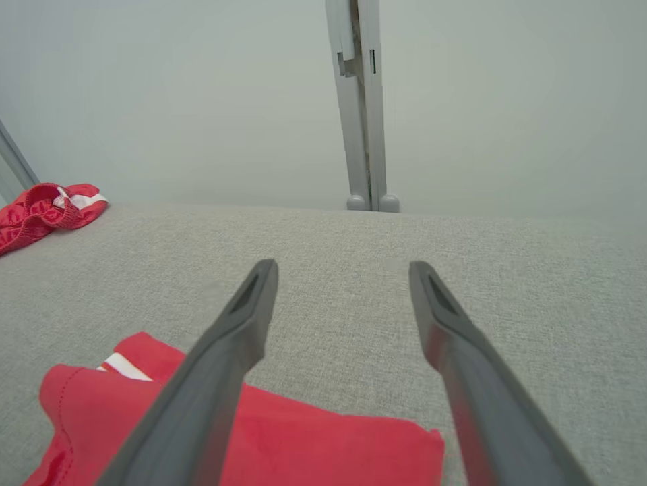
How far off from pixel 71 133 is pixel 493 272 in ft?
3.315

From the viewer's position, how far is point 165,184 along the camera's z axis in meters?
0.844

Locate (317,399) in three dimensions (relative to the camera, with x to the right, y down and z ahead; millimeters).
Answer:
(-4, 94, 198)

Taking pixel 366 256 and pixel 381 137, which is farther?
pixel 381 137

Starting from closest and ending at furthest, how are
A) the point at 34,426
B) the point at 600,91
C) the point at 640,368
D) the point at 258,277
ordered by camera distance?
the point at 258,277 < the point at 640,368 < the point at 34,426 < the point at 600,91

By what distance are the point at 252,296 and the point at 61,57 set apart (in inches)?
36.74

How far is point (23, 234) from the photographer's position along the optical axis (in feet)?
1.439

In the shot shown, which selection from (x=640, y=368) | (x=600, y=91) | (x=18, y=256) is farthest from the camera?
(x=600, y=91)

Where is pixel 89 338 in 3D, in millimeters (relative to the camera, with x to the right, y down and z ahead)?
(-192, 79, 273)

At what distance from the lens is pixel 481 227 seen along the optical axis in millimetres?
333

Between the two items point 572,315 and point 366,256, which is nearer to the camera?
point 572,315

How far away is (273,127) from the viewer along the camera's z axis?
66.2 centimetres

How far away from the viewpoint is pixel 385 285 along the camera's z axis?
0.882 feet

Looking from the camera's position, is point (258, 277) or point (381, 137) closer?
point (258, 277)

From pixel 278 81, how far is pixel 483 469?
65.4 centimetres

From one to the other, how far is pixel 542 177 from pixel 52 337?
703mm

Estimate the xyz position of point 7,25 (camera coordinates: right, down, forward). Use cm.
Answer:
(-70.1, -48.3, 70.3)

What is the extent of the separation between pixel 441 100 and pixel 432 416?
512mm

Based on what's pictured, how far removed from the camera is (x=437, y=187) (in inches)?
25.01

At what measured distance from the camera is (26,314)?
315mm

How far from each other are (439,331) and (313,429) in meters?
0.113

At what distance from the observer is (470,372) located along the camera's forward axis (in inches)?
2.65

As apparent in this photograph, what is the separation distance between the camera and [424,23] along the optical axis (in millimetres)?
489
